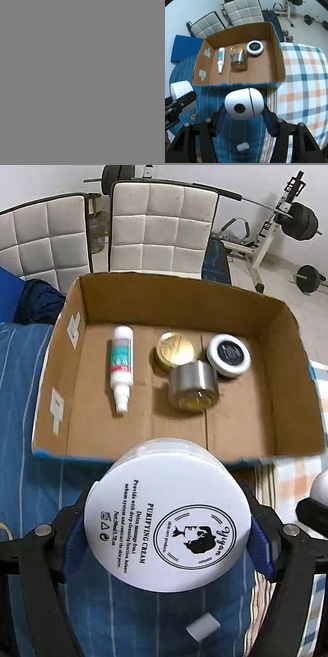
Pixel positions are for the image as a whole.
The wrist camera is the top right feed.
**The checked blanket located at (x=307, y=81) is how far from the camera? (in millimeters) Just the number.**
262

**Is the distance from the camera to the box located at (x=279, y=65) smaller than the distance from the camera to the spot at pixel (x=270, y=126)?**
No.

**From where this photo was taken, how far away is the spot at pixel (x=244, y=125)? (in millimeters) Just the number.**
263

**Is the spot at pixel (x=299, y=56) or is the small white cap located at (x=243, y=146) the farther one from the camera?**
spot at pixel (x=299, y=56)

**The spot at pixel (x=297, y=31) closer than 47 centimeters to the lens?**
No.

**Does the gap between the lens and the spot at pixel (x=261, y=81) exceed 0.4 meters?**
No.

